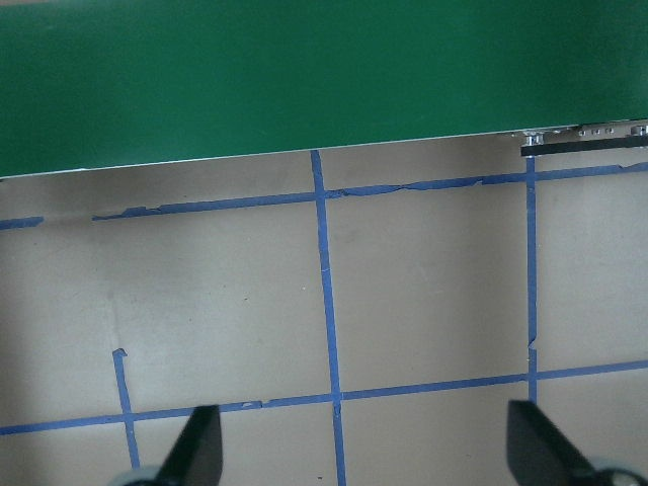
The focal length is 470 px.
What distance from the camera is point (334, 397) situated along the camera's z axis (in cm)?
56.1

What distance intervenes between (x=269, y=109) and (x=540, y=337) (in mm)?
410

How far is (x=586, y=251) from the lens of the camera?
54.8cm

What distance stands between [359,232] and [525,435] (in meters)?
0.405

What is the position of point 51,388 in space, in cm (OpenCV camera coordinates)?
(-32.1, 17.0, 54.2)

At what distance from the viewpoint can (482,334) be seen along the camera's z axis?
1.828 feet

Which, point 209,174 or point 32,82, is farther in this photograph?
point 209,174

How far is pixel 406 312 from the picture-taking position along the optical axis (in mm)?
548

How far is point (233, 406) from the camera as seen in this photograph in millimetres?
556

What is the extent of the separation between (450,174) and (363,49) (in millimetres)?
174

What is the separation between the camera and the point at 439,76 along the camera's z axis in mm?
436

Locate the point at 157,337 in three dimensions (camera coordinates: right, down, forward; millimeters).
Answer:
(-196, 110, 538)

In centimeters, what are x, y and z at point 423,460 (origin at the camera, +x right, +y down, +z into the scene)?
(11.8, 27.0, 57.9)

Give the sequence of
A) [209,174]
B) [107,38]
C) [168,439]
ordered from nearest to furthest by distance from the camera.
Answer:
[107,38], [209,174], [168,439]

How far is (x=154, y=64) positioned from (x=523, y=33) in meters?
0.341

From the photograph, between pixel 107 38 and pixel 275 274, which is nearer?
pixel 107 38

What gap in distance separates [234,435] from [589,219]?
1.609ft

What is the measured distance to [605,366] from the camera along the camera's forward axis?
57.1cm

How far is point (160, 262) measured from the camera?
1.722 ft

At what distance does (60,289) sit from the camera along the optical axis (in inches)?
20.63

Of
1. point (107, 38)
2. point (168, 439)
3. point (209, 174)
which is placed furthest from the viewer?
point (168, 439)

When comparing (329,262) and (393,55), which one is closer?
(393,55)

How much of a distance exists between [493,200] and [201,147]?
323mm
